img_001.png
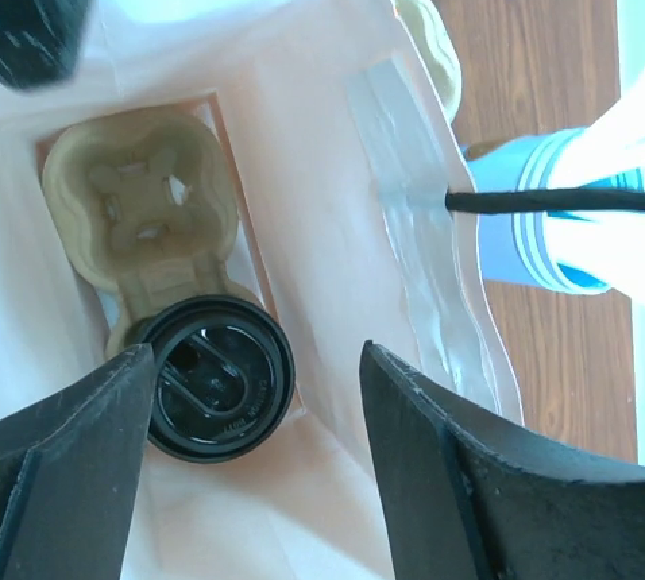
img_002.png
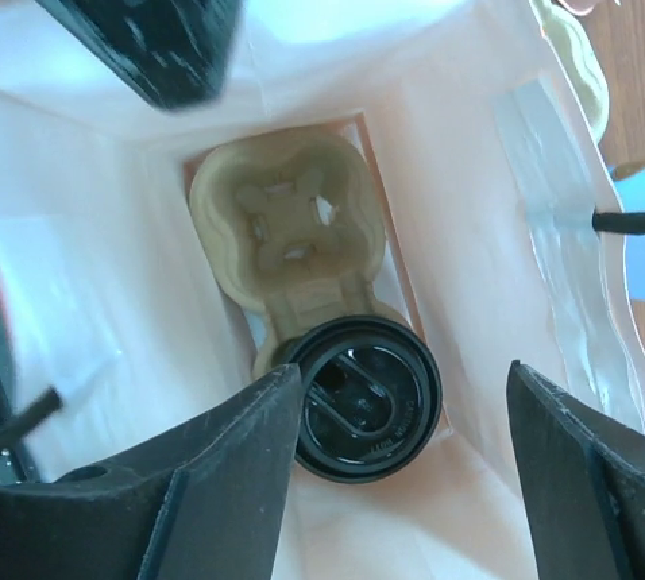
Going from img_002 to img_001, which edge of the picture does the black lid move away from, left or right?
right
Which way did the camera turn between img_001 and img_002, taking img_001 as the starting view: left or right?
left
